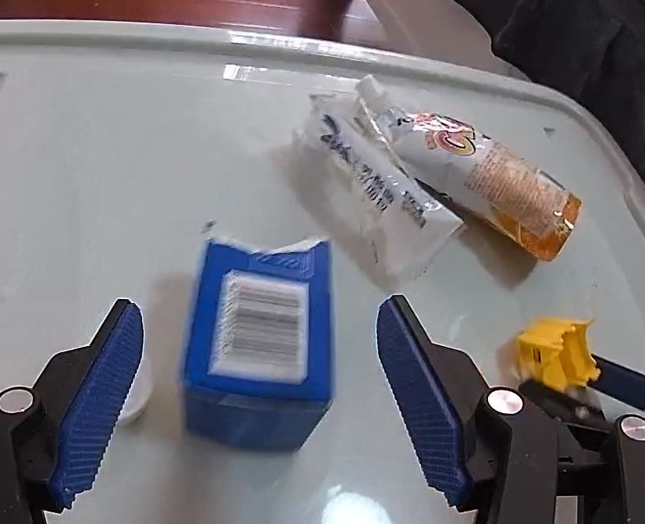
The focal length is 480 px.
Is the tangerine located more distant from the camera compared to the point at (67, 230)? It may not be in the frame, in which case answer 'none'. none
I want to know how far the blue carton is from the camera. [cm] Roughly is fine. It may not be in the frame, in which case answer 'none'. 15 cm or so.
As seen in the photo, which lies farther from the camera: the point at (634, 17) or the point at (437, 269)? It's the point at (634, 17).
